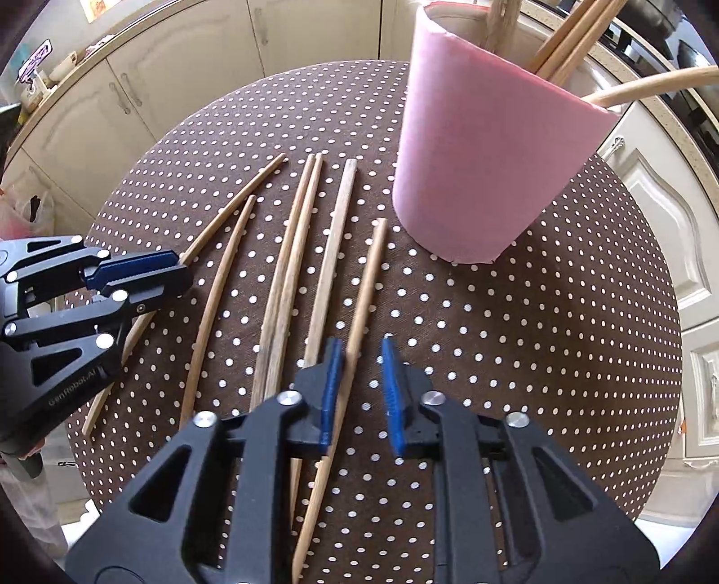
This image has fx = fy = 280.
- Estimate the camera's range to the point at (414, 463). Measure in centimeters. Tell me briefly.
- Along the camera's viewing axis, the point at (414, 463) is 12 cm out.
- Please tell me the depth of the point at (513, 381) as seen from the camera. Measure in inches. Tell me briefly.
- From the viewpoint of this photo, the point at (513, 381) is 5 in away.
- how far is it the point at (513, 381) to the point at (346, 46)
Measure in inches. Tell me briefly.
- The distance of the point at (513, 381) from the point at (346, 46) is about 39 in.
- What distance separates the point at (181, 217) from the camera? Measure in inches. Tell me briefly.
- From where the picture was taken, the point at (181, 217) is about 6 in away.
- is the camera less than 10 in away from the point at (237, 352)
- Yes
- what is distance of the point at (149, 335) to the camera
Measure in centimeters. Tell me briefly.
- The point at (149, 335) sits 14 cm from the camera.
